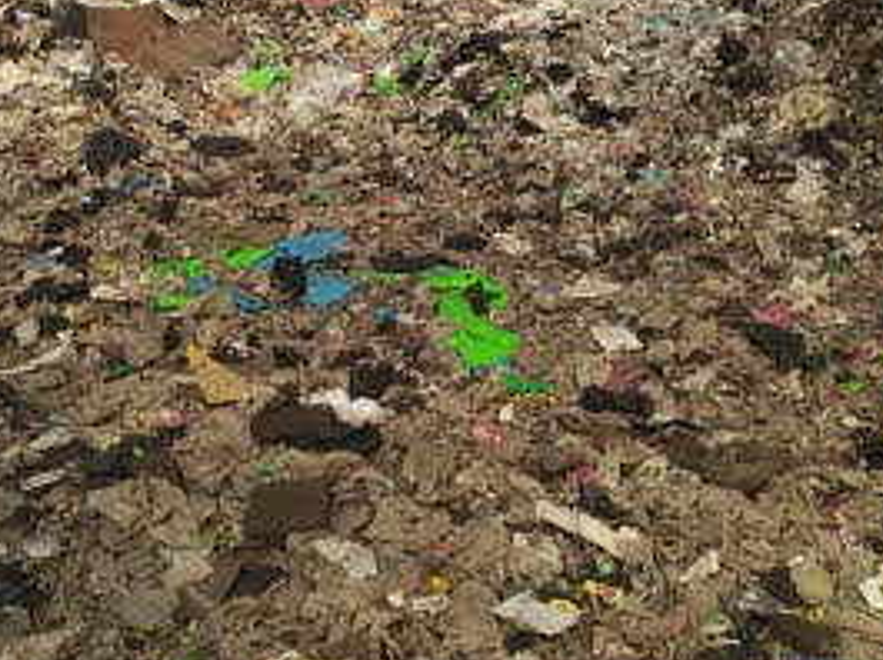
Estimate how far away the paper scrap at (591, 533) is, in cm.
277.9
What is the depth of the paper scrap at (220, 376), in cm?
333.4
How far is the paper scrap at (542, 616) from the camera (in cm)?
253.9
